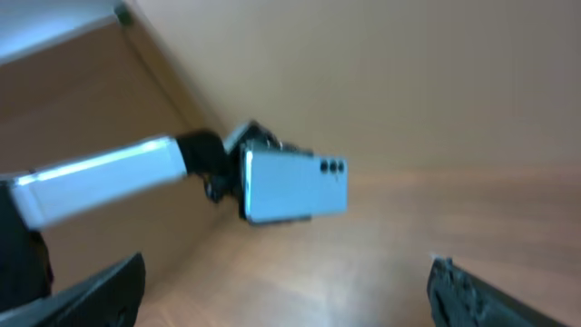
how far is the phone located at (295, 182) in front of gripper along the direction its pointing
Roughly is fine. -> About 22 centimetres.
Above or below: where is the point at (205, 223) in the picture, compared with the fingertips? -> In the picture, the point at (205, 223) is above the fingertips.
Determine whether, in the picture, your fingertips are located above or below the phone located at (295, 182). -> In the picture, the fingertips are below the phone located at (295, 182).
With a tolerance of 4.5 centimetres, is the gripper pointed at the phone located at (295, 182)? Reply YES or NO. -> NO.
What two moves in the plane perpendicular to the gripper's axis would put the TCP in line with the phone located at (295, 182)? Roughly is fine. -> Right 1 centimetre; down 8 centimetres.
